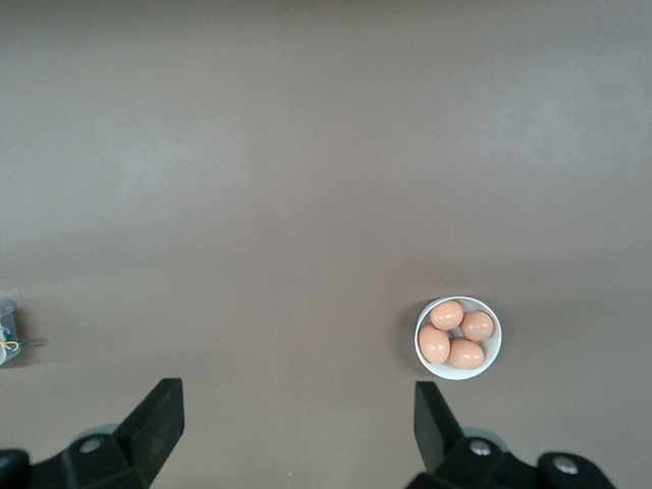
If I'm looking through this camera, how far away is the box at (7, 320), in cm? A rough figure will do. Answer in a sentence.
The box at (7, 320) sits about 58 centimeters away.
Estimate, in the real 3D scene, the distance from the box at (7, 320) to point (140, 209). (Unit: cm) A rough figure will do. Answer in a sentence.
They're about 26 centimeters apart.
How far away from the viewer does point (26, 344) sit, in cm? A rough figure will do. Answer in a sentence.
Its depth is about 60 centimeters.
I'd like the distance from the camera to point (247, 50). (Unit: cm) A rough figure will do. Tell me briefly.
54 centimeters.
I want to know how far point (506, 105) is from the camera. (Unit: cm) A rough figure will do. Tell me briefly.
Roughly 54 centimeters.
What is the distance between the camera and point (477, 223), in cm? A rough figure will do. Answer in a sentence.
I'd say 56 centimeters.
